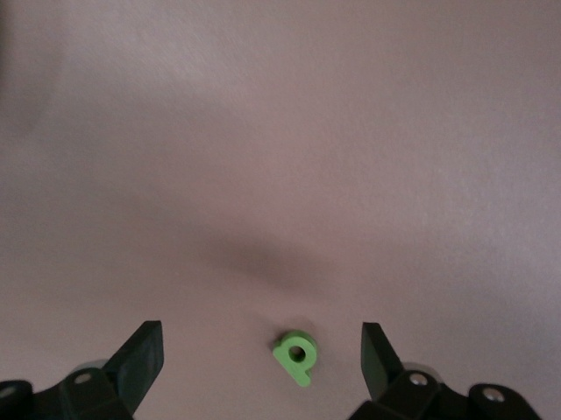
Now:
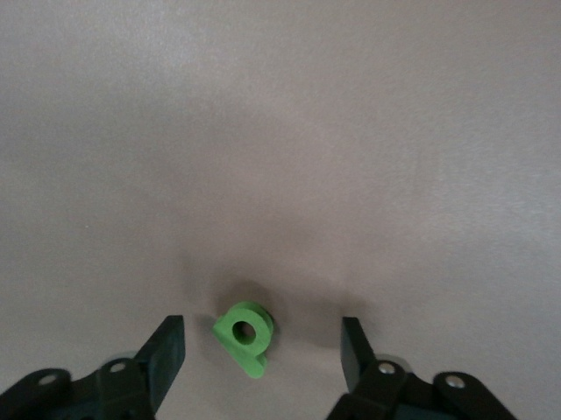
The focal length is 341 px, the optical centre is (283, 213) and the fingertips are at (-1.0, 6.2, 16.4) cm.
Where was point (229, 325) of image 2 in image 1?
[285, 349]
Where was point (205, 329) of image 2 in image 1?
[266, 351]
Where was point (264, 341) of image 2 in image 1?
[312, 360]
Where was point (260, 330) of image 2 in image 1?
[309, 352]
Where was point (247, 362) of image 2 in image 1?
[298, 375]
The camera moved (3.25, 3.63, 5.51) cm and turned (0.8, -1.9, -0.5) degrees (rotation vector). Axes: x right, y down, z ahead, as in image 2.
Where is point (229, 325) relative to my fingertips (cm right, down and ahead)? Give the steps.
Same point in image 1: (285, 349)
Lens distortion: small
Without the rotation = (285, 349) rotated by (-0.8, 1.9, 0.5) degrees = (295, 355)
Disparity in x = 295 - 229 = 66 px
Pixels from centre = 295 - 283 = 12 px
Depth = (focal length * move right - pixels from centre * move ahead) / disparity = (341 * 3.25 - 12 * 5.51) / 66 = (1108.25 - 66.12) / 66 = 1042.13 / 66 = 15.8 cm
Right of the camera = (x - centre x) * depth / focal length = (229 - 283) * 15.8 / 341 = -2.5 cm
Down from the camera = (y - centre y) * depth / focal length = (325 - 213) * 15.8 / 341 = 5.2 cm
From the fingertips = (right, down, depth) - fingertips = (-2.5, 5.2, 15.8) - (-1.0, 6.2, 16.4) = (-1.5, -1.0, -0.6) cm
Between the fingers? maybe
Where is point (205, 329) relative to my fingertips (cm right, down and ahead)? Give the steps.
Same point in image 1: (266, 351)
Lens distortion: small
Without the rotation = (266, 351) rotated by (-0.8, 1.9, 0.5) degrees = (276, 356)
Disparity in x = 276 - 205 = 71 px
Pixels from centre = 276 - 283 = -7 px
Depth = (focal length * move right - pixels from centre * move ahead) / disparity = (341 * 3.25 - (-7) * 5.51) / 71 = (1108.25 - (-38.57)) / 71 = 1146.82 / 71 = 16.2 cm
Right of the camera = (x - centre x) * depth / focal length = (205 - 283) * 16.2 / 341 = -3.7 cm
Down from the camera = (y - centre y) * depth / focal length = (329 - 213) * 16.2 / 341 = 5.5 cm
From the fingertips = (right, down, depth) - fingertips = (-3.7, 5.5, 16.2) - (-1.0, 6.2, 16.4) = (-2.7, -0.7, -0.2) cm
Between the fingers? maybe
